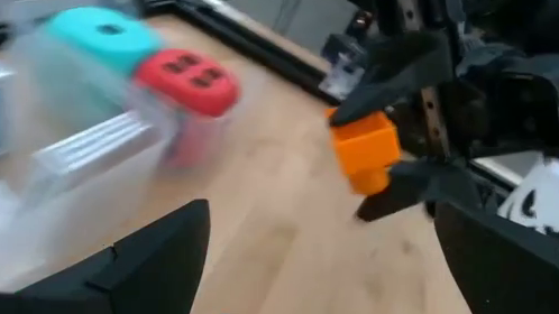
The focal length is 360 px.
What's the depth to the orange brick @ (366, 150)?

198 mm

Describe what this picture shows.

A blurry view of a wooden surface shows black gripper fingers holding a small orange block on the right, with red and turquoise objects and a clear plastic container on the left.

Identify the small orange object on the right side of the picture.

It looks like a small toy building brick.

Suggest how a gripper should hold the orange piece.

Gently, by two opposite sides.

